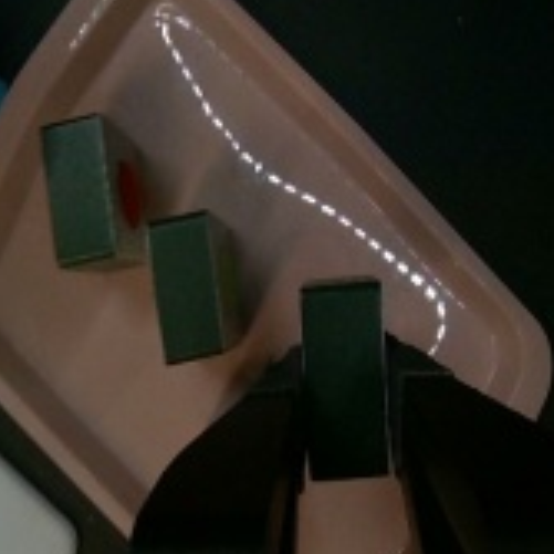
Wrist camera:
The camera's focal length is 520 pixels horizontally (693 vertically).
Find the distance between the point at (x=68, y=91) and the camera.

21.3 centimeters.

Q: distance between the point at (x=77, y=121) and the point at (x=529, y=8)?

17.2 centimeters.

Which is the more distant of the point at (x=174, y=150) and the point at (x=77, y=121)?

The point at (x=174, y=150).

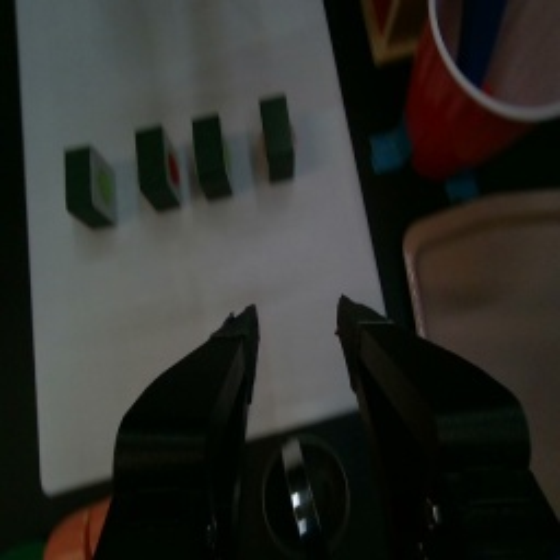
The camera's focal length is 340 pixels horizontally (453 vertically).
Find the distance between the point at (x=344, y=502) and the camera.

21.9 centimeters.

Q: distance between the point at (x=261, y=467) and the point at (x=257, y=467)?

0.3 centimeters.

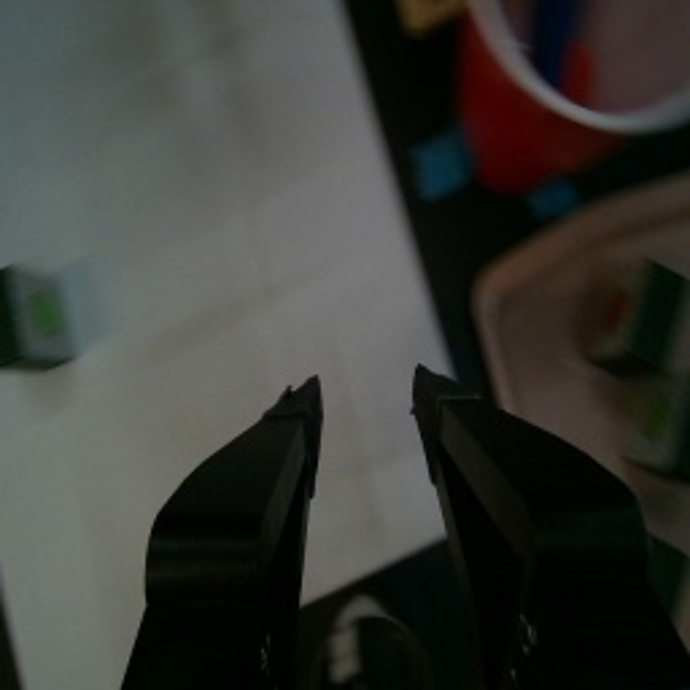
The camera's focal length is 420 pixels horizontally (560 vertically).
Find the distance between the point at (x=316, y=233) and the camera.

24.2 centimeters.

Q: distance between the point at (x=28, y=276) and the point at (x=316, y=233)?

15.4 centimeters.

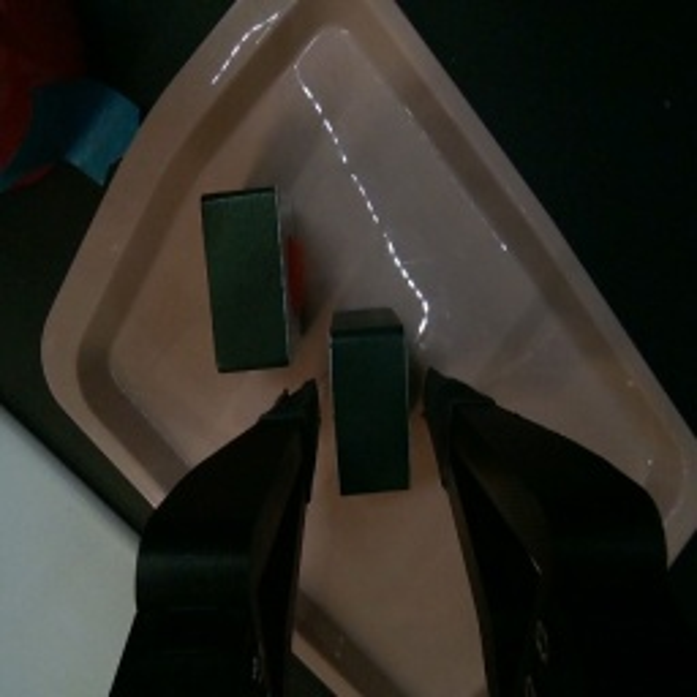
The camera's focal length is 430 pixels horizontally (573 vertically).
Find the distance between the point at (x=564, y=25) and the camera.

14.8 centimeters.

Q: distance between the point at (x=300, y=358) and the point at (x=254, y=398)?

2.1 centimeters.

